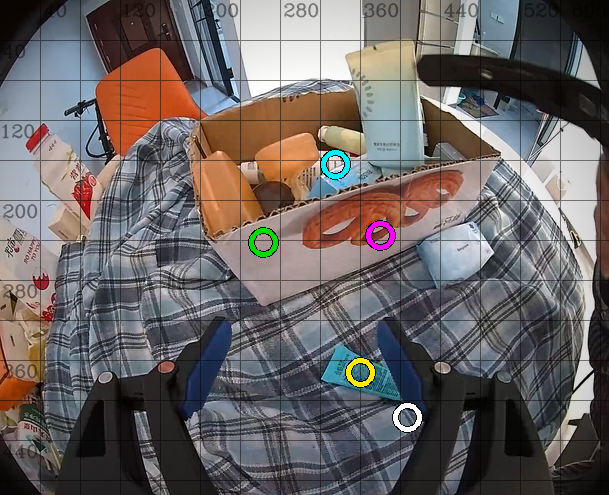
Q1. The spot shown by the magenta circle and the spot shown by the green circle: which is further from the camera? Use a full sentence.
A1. Measured from the camera, the farther of the spot shown by the magenta circle and the spot shown by the green circle is the spot shown by the magenta circle.

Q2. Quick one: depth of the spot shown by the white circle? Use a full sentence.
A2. The distance between the lens and the spot shown by the white circle is 11.5 cm.

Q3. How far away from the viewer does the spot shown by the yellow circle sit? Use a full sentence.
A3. The z-distance from the camera to the spot shown by the yellow circle is 13.8 cm.

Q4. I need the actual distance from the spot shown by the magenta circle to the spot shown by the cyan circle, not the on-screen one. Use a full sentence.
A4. The distance from the spot shown by the magenta circle to the spot shown by the cyan circle is 7.4 cm.

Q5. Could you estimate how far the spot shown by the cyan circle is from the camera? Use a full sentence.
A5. The spot shown by the cyan circle appears at a camera distance of 17.9 cm.

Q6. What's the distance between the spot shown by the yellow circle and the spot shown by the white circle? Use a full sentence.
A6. A straight line from the spot shown by the yellow circle to the spot shown by the white circle would be 4.8 cm long.

